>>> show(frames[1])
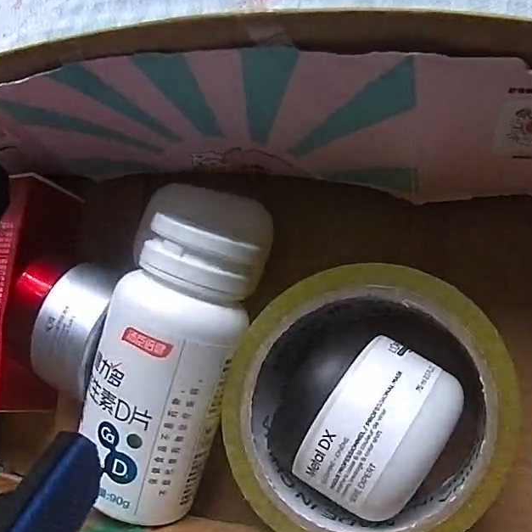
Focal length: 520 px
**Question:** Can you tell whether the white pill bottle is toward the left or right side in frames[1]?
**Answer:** left

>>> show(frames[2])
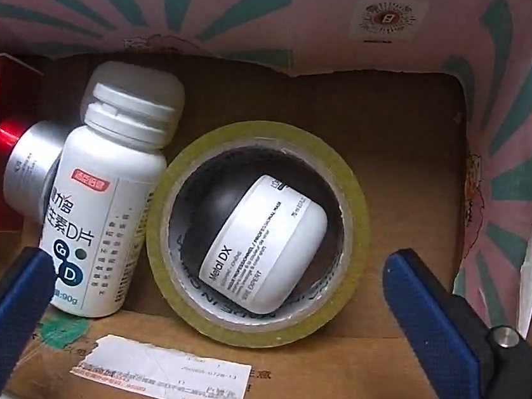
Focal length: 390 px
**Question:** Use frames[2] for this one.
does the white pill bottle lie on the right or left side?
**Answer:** left

